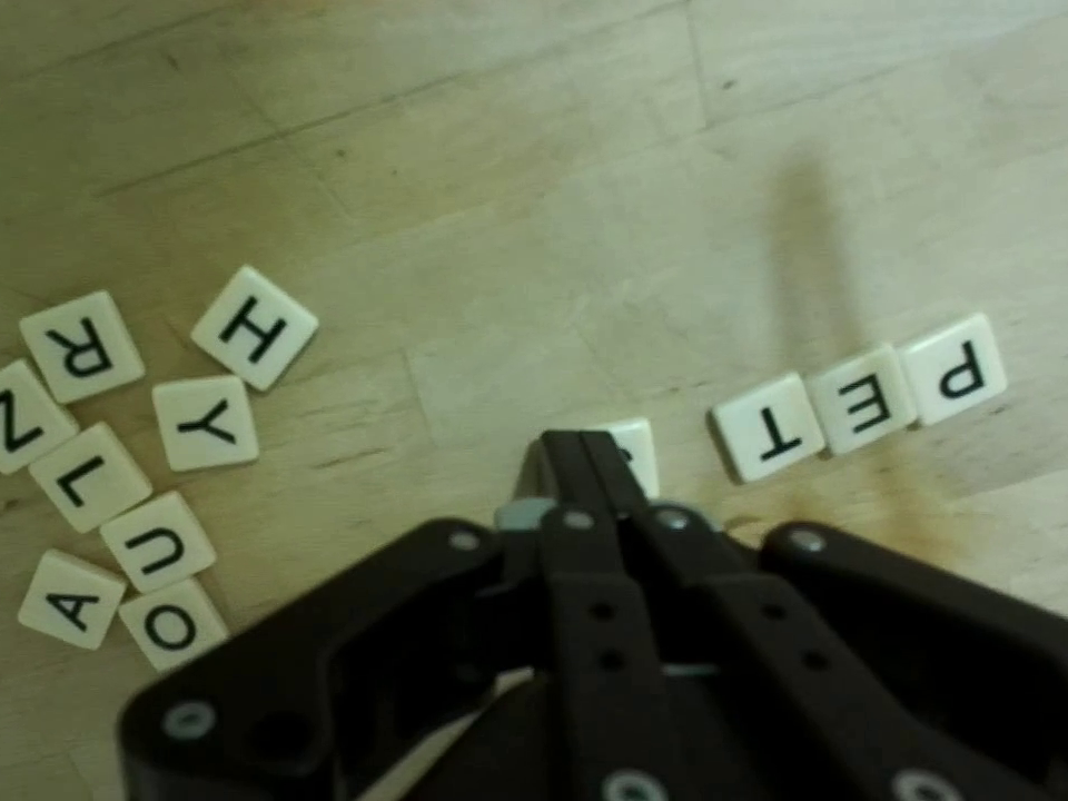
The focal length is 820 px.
**If you convert top-origin pixel y to y-up coordinates using y' = height - y, which has the larger y', the tile at (76, 591) or the block at (16, 424)?
A. the tile
B. the block**
B

**Would the centre of the photo get closer to the tile at (76, 591) if the tile at (76, 591) were nudged slightly leftward?
A. yes
B. no**
B

